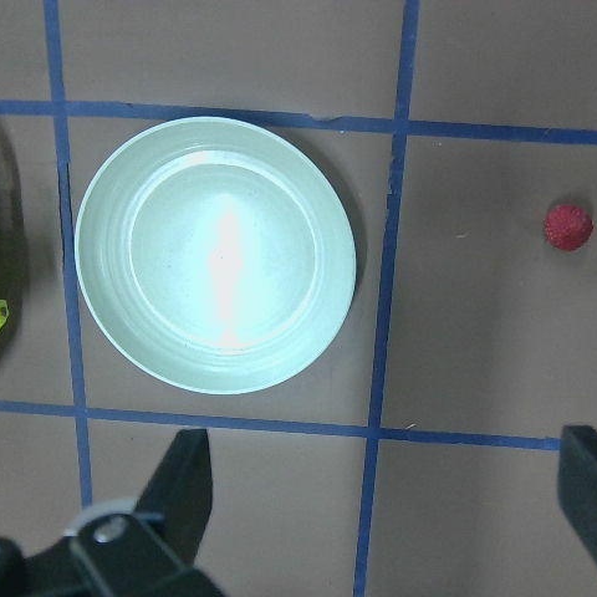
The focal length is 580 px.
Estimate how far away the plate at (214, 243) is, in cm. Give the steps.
Real span ≈ 19.4 cm
Edges: (76, 255), (355, 255)
Apparent span = 355 - 76 = 279 px
Distance from the camera = focal length * real span / apparent span = 580 * 19.4 / 279 = 40.3 cm
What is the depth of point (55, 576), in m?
0.096
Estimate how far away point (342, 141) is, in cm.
39.9
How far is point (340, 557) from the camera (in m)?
0.500
